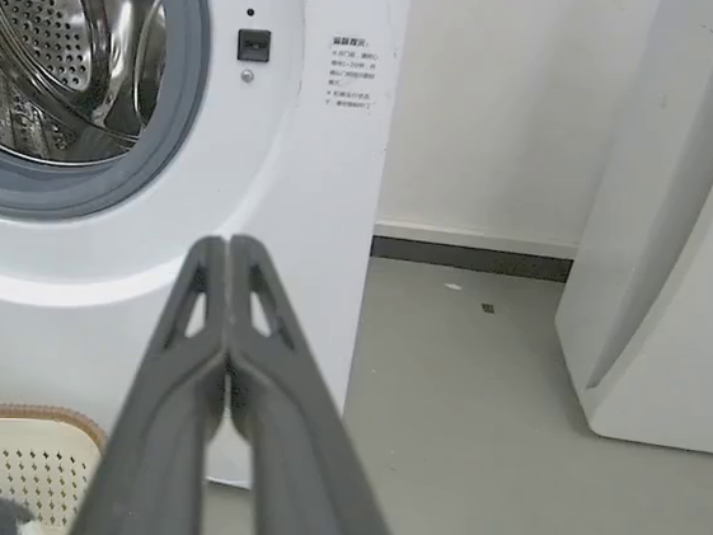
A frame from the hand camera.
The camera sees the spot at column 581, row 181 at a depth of 39.0 inches.
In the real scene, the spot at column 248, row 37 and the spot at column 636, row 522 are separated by 25.2 inches, point to point.
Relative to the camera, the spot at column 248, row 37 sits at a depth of 16.1 inches.
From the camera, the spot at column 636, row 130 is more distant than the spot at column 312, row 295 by 9.3 inches.
